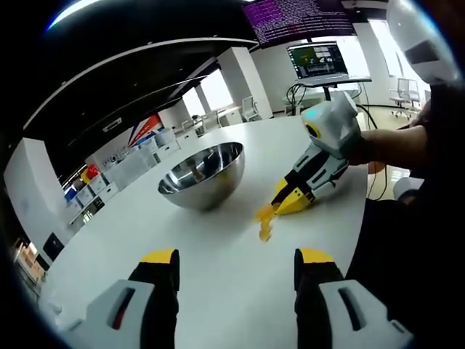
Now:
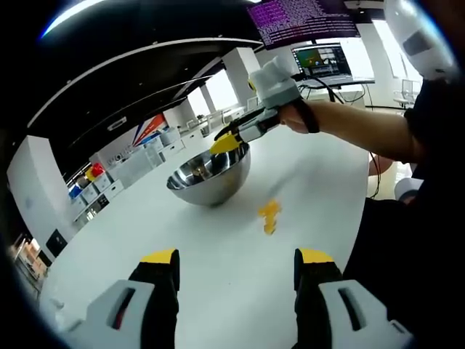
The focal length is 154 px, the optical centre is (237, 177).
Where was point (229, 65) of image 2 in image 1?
[224, 65]
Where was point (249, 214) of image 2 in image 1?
[244, 219]
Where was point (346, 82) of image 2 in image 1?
[342, 80]
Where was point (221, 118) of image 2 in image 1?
[216, 118]
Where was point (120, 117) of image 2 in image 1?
[116, 118]
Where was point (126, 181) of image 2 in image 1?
[121, 183]
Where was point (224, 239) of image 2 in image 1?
[218, 245]
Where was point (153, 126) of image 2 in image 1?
[148, 126]
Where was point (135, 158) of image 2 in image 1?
[130, 160]
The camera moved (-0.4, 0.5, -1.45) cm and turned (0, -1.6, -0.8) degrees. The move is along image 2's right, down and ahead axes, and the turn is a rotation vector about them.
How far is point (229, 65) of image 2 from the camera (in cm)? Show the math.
In image 1: (224, 65)
Lens distortion: too large to triangulate
Depth ≈ 367.8 cm
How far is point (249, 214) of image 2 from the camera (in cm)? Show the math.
In image 1: (244, 219)
Lens distortion: small
With the camera's turn undone = (244, 219) rotated by (0, 1.6, 0.8) degrees = (248, 219)
Parallax in y = 219 − 214 = 5 px, too small to triangulate
Depth ≈ 27.8 cm
